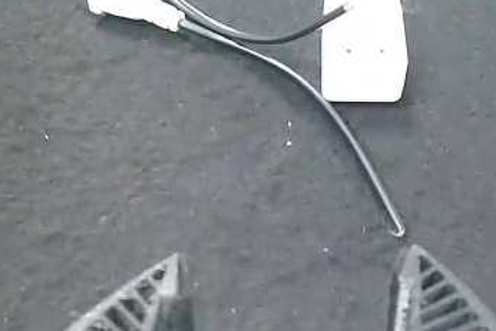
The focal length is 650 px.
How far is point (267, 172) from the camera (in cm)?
23.1
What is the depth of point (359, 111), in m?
0.244
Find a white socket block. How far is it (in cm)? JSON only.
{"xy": [363, 46], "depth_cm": 23.4}
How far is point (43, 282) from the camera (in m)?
0.212
